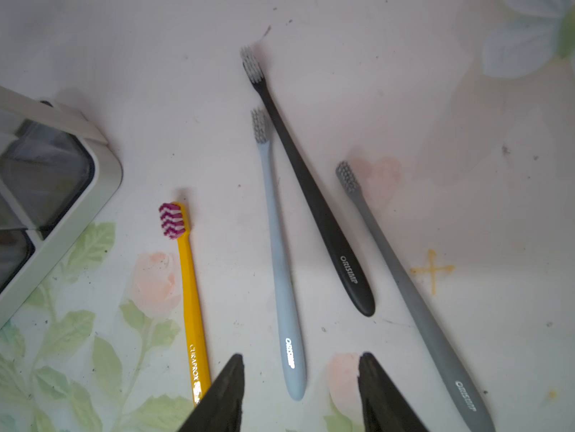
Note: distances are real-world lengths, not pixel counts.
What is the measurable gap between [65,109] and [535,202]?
1.129ft

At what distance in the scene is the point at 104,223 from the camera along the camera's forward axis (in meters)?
0.205

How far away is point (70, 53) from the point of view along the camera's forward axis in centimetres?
21.7

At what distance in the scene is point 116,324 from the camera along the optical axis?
0.199 m

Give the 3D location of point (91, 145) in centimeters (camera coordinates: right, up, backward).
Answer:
(-14.5, 4.8, -19.0)

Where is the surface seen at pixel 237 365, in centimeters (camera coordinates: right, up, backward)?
(-1.7, -4.9, -8.5)

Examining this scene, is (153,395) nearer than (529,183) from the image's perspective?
No

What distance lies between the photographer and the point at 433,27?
0.514ft

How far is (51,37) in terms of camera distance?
8.72 inches

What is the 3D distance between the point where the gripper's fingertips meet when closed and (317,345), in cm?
7.9

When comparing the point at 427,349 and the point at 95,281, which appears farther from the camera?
the point at 95,281

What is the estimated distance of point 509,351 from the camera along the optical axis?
139 millimetres

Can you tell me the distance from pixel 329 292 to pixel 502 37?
187 mm

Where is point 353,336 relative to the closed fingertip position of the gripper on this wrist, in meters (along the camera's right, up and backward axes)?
(0.039, -0.022, -0.067)

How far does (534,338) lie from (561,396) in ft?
0.113

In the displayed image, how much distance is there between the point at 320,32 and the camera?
0.172 metres

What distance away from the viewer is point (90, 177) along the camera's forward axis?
0.187 meters

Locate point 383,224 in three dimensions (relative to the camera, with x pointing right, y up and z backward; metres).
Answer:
(0.065, -0.006, -0.158)

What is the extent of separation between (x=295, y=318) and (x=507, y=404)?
5.57 inches

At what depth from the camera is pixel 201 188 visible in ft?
0.615

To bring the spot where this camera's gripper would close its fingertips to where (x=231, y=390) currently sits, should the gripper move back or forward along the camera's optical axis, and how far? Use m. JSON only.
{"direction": "back", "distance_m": 0.018}

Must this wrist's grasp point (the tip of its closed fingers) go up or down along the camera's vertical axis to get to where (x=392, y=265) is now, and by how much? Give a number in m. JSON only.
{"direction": "up", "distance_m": 0.024}

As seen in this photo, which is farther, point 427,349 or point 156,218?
point 156,218

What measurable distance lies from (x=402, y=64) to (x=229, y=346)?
0.721 ft

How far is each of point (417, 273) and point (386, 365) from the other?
0.199ft
